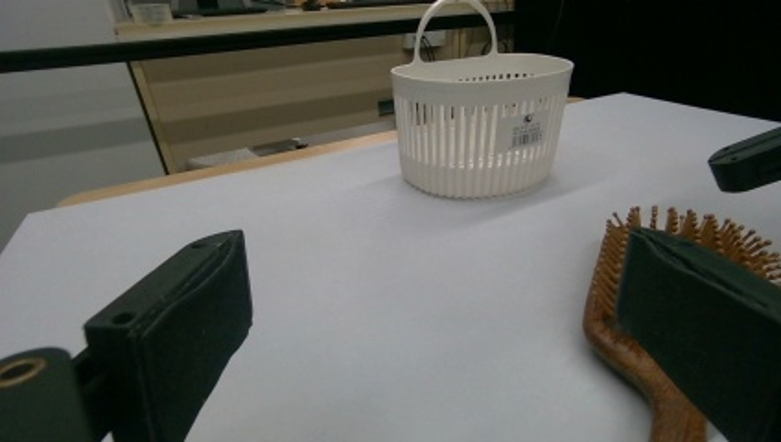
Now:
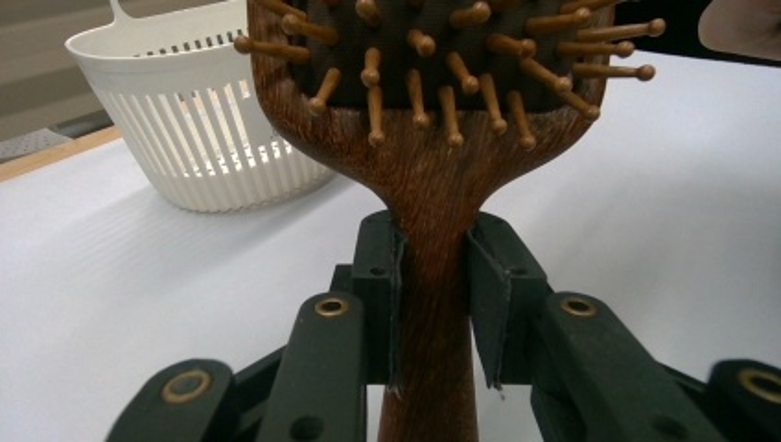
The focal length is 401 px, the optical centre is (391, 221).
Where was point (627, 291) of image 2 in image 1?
out of view
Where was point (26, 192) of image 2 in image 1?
[312, 168]
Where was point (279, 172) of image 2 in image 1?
[507, 175]
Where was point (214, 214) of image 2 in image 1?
[447, 199]
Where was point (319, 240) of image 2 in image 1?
[532, 227]
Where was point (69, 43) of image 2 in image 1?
[391, 72]
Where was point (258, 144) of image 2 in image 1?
[499, 152]
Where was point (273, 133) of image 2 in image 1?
[511, 145]
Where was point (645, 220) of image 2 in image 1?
out of view
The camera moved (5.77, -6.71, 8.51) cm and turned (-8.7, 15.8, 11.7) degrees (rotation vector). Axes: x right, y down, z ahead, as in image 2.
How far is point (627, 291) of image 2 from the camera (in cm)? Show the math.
In image 1: out of view, so can't triangulate
Estimated depth: about 19.0 cm
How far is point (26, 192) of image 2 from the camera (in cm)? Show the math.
In image 1: (312, 168)
Lens distortion: small
Without the rotation = (312, 168) rotated by (8.7, -15.8, -11.7) degrees = (165, 127)
Disparity in x = 165 - 26 = 139 px
Pixels from centre = 165 - 391 = -226 px
Depth = (focal length * move right - pixels from centre * move ahead) / disparity = (401 * 5.77 - (-226) * 8.51) / 139 = (2313.77 - (-1923.26)) / 139 = 4237.03 / 139 = 30.5 cm
